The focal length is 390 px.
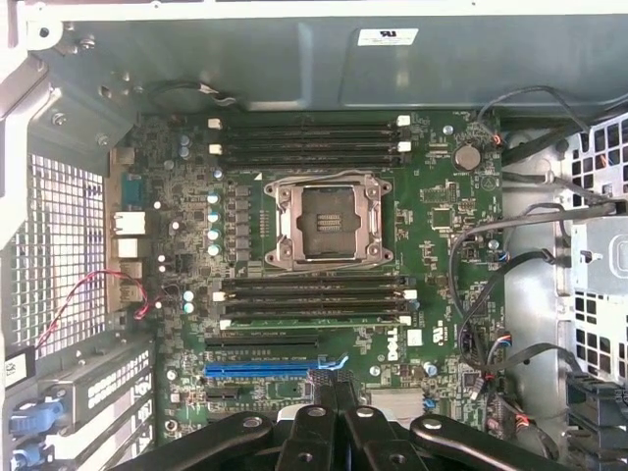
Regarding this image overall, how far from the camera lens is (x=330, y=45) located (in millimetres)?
218

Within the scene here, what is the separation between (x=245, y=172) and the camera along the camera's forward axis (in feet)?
1.048

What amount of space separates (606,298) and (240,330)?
28.8 centimetres

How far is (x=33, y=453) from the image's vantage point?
7.80 inches

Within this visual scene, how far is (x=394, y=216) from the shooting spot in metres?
0.319

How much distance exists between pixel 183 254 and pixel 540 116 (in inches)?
12.80

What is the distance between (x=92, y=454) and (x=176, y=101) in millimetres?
243

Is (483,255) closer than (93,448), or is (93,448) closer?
(93,448)

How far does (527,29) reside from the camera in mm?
193

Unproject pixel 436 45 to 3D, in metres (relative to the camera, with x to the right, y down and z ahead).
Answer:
(0.070, -0.111, 0.218)

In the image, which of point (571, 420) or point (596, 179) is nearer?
point (571, 420)

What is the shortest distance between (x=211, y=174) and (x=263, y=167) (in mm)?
43

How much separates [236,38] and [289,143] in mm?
117

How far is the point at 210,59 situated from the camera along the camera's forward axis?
0.757 feet

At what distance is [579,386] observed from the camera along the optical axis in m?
0.261

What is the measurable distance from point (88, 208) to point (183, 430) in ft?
0.635

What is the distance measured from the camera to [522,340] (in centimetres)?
33.6

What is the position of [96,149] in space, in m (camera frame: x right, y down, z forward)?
(-0.144, -0.060, 0.255)

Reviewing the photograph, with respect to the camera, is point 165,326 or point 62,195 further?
point 165,326

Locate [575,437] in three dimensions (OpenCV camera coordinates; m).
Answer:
(0.186, 0.140, 0.270)

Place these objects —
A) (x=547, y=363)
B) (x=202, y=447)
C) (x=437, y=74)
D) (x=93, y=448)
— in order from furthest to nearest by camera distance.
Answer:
(x=547, y=363) → (x=437, y=74) → (x=93, y=448) → (x=202, y=447)

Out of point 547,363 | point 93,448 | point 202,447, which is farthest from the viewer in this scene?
point 547,363

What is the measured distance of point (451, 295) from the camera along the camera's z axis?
314 millimetres
